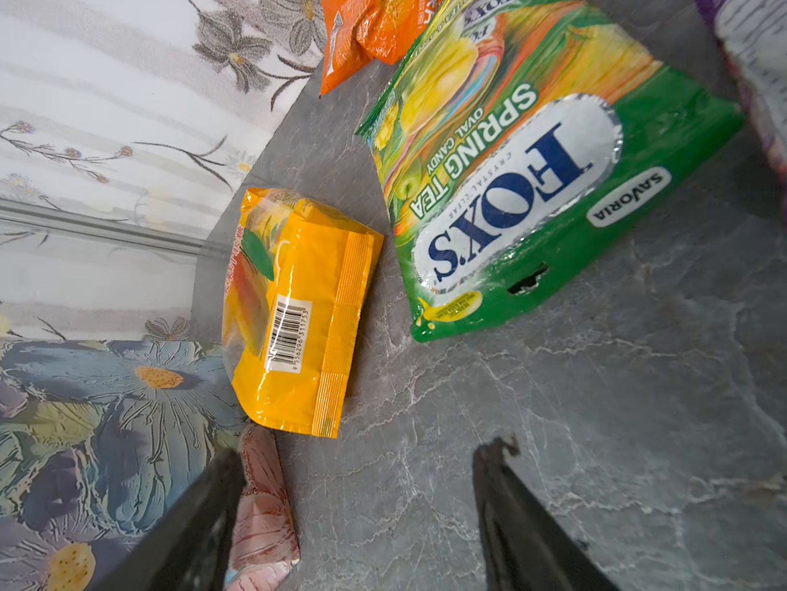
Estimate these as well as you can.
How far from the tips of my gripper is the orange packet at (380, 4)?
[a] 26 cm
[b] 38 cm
[a] 26 cm
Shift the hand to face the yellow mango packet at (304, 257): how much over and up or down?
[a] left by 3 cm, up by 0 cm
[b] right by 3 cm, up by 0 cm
[a] left by 3 cm, up by 0 cm
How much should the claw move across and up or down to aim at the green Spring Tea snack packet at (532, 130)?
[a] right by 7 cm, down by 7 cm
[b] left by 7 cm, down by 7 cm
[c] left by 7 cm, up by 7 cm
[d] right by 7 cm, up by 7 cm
[d] right by 7 cm, up by 7 cm
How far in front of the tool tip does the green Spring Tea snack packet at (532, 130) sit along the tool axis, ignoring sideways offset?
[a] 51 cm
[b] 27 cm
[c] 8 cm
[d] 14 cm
[c] 8 cm
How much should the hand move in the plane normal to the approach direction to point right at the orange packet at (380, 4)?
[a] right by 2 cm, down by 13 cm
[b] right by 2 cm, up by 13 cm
[b] right by 2 cm, up by 13 cm
